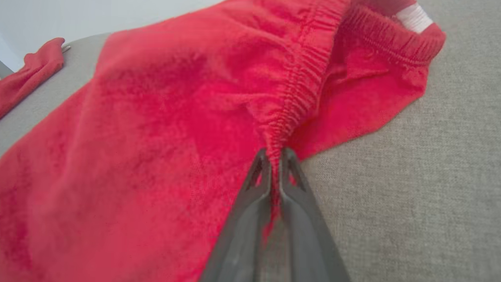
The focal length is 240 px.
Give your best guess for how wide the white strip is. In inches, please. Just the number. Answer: 0.5
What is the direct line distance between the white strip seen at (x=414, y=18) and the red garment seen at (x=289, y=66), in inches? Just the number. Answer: 3.3
